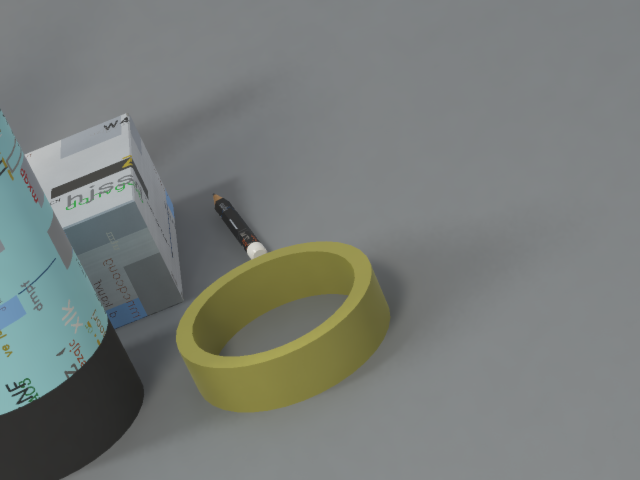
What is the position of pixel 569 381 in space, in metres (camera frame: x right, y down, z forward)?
(0.096, 0.054, 0.651)

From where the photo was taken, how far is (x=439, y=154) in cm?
85.2

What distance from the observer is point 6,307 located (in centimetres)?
69.0

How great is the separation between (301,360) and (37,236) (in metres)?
0.12

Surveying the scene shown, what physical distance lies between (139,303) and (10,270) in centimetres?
13.6

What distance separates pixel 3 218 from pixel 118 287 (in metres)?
0.14

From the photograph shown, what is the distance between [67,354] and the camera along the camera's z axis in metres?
0.71

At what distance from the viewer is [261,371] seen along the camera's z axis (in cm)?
70.1

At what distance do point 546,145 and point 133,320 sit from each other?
217 millimetres

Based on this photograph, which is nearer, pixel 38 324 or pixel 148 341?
pixel 38 324

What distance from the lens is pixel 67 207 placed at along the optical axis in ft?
2.66

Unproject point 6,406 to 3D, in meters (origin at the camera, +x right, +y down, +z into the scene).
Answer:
(-0.131, 0.069, 0.706)

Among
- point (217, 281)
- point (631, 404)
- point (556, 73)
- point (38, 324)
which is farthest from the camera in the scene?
point (556, 73)

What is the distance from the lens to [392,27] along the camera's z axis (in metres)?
1.01

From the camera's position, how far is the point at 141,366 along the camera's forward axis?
0.78 m

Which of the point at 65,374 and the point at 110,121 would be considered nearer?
the point at 65,374

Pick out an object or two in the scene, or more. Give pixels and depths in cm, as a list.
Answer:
- pencil [238,227]: 84.7 cm

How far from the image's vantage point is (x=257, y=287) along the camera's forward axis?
0.78 meters
